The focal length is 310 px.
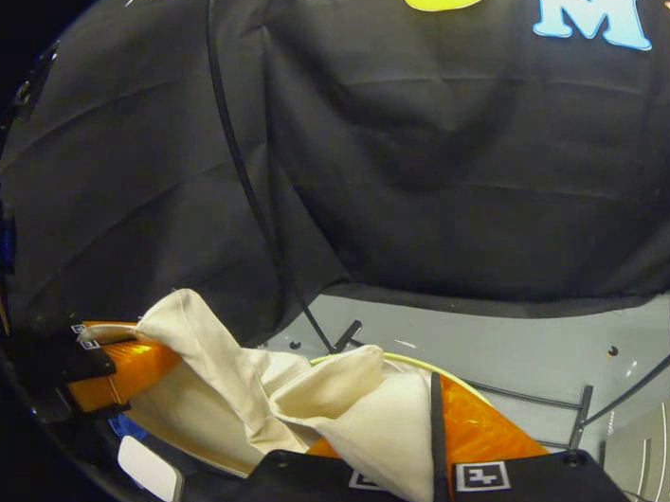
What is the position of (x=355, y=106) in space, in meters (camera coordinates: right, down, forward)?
(0.029, -0.413, 0.693)

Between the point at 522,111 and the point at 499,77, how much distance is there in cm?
10.8

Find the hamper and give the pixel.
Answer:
(425, 364)

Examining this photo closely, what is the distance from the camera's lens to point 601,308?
2.335 feet

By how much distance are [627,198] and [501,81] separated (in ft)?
1.642

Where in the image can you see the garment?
(235, 375)

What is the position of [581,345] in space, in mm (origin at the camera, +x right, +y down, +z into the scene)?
(730, 347, 660)

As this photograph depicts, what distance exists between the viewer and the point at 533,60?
427 mm

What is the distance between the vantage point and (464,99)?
22.35 inches

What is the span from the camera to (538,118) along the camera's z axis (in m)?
0.515

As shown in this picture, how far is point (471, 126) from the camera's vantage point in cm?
60.4

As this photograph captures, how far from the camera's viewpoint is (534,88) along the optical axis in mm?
471

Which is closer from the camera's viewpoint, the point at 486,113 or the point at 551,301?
the point at 486,113

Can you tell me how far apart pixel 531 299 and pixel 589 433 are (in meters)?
0.586

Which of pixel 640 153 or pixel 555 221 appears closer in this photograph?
pixel 640 153

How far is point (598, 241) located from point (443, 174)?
0.526 m

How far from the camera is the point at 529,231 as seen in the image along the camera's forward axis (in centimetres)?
71.9

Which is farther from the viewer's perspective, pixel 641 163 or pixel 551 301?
pixel 551 301

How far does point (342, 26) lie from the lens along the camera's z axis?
55.5cm
